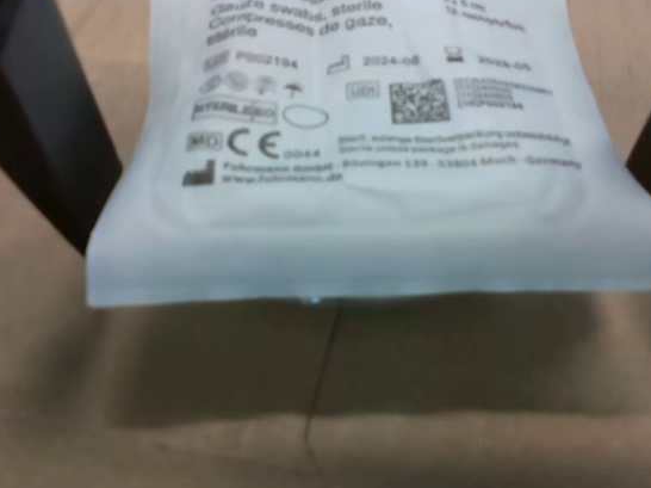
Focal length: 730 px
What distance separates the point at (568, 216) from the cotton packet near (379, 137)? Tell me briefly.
Best guess: 28 millimetres.
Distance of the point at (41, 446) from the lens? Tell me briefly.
The depth is 104 millimetres.
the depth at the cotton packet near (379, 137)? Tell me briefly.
104 millimetres, roughly.
